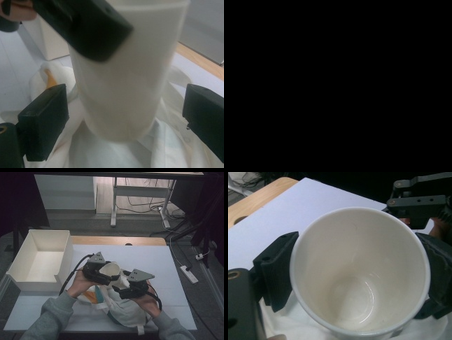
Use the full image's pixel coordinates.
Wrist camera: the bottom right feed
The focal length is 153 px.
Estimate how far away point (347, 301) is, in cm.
12.7
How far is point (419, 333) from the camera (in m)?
0.222
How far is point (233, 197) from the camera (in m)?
1.459
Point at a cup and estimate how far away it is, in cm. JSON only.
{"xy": [358, 273], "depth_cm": 13.2}
